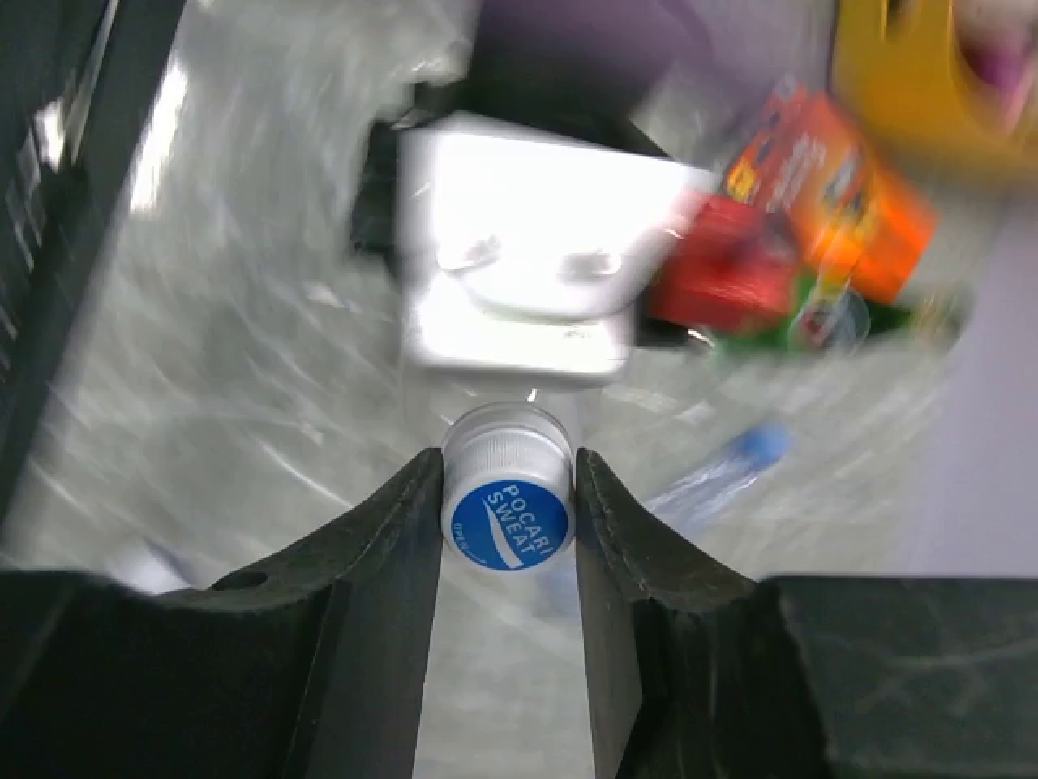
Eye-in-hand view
Suppose the orange pack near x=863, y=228 gets bumped leftward in the photo. Does that move it toward the centre? Answer: yes
Which would more easily pass through a narrow gap, the orange pack or the blue cap near x=766, y=442? Answer: the blue cap
After rotating the image a quarter turn to the left, would the bottle cap near x=506, y=518 sit above or below the orange pack? Answer: below
With only the camera's flash as light, would the blue cap near x=766, y=442 receive less flash light than the bottle cap near x=506, y=518? Answer: yes
Gust hitting the blue cap near x=766, y=442 on its centre-facing side: would it move left or right in the photo? Answer: right
Along the camera's left-right direction, which way would the bottle cap near x=506, y=518 have to move to get farther from the blue cap near x=766, y=442: left or right? Answer: left
